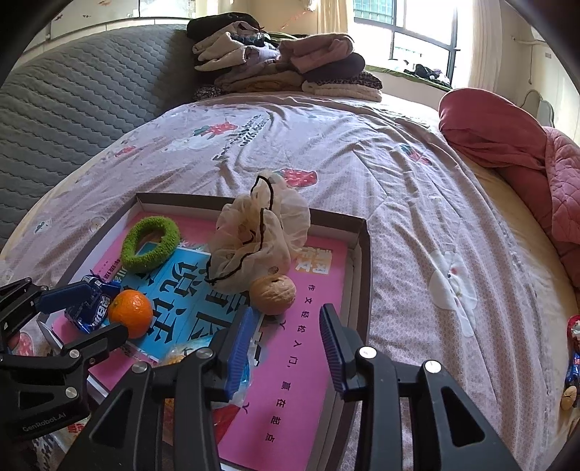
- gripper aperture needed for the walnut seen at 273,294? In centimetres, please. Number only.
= 3.4
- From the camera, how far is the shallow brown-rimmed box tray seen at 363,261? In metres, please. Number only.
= 0.183
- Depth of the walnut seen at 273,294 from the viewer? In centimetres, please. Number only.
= 15.4
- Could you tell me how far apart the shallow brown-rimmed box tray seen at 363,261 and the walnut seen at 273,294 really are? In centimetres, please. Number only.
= 8.3
